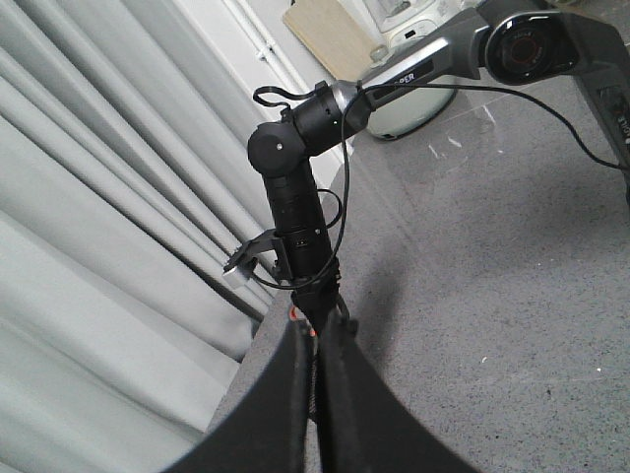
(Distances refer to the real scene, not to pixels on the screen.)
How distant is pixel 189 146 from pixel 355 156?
50.6cm

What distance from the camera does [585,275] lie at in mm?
584

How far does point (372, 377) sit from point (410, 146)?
1080 millimetres

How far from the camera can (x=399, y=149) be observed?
1.150m

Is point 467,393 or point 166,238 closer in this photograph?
point 467,393

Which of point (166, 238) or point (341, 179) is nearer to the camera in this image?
point (166, 238)

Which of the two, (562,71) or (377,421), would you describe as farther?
(562,71)

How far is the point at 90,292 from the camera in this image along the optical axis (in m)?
0.690

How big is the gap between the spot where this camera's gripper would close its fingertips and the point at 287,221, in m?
0.396

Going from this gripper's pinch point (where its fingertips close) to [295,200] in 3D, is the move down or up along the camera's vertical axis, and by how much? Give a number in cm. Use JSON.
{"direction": "up", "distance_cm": 5.0}

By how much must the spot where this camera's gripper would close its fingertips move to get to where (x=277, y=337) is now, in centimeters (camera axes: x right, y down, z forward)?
(-6.8, 18.3, 75.2)

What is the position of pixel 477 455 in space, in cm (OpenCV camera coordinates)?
(16.5, 24.3, 49.9)

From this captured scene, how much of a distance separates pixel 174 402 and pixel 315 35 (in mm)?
871

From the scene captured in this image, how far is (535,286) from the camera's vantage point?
617mm

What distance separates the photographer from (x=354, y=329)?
2.301 ft

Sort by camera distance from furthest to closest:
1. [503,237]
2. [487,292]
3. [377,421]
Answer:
[503,237]
[487,292]
[377,421]

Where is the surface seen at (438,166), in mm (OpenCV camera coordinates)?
(248, -102, 982)

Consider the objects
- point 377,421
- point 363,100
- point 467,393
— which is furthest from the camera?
point 467,393

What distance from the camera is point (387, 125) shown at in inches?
46.21

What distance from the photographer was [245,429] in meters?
0.070

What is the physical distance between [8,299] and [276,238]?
1.229 feet

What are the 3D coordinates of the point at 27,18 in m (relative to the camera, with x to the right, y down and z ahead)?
(-0.404, -0.278, 0.685)

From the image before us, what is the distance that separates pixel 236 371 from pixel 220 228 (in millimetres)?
262

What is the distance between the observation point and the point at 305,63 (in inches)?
46.56

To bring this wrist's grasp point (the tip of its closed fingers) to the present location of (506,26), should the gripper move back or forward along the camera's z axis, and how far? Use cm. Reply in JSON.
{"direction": "forward", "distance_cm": 28.2}

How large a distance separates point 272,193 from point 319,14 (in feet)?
2.741

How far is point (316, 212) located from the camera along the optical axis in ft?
1.690
